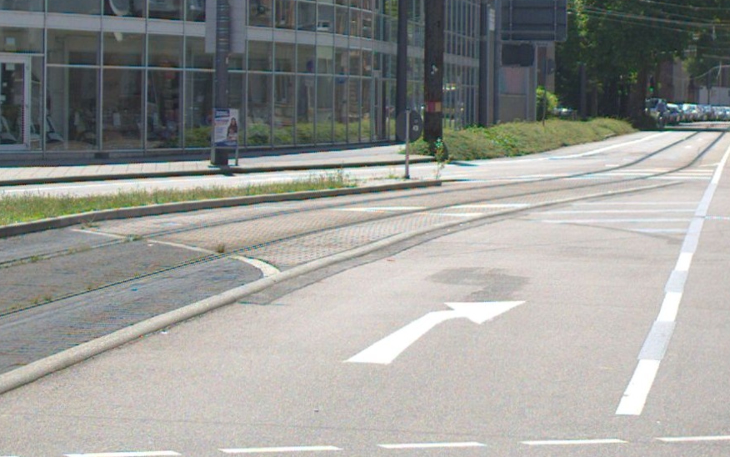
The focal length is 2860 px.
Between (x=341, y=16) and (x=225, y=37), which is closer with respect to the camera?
(x=225, y=37)

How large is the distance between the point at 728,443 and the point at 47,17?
51257 mm

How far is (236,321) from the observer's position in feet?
62.7

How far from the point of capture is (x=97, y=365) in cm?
1538

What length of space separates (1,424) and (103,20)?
52847 millimetres

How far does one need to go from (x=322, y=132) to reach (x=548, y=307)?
56.4m

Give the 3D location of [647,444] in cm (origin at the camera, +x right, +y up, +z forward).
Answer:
(131, -99, 1326)

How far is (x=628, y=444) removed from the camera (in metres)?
13.3

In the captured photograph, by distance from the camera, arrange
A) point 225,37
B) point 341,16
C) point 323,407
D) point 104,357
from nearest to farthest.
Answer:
1. point 323,407
2. point 104,357
3. point 225,37
4. point 341,16

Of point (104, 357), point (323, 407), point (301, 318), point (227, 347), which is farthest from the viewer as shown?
point (301, 318)

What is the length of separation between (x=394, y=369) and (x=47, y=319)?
3835 mm

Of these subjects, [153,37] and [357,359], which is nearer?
[357,359]

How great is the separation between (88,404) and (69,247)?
14518 mm

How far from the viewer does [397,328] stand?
19.0 meters

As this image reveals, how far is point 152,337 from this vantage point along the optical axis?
56.7ft

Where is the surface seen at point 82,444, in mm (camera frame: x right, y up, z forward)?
(-1220, -930, 12379)

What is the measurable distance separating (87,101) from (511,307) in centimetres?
4631

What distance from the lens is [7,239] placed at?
27.8 metres

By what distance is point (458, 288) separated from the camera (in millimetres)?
23420

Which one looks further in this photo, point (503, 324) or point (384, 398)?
point (503, 324)

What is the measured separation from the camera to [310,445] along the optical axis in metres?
12.5

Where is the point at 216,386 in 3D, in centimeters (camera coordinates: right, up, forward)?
(-77, -82, 1490)

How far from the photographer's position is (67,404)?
1384 centimetres
